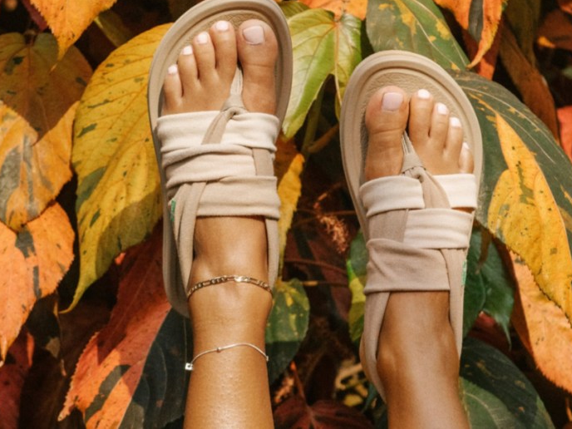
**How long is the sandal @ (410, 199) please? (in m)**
0.249

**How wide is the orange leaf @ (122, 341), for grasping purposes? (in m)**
0.071

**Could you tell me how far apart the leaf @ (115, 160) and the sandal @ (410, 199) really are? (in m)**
0.215

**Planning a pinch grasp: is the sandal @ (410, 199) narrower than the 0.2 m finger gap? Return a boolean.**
true

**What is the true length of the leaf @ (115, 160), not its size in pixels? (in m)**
0.190

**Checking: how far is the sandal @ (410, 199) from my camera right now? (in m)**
0.866

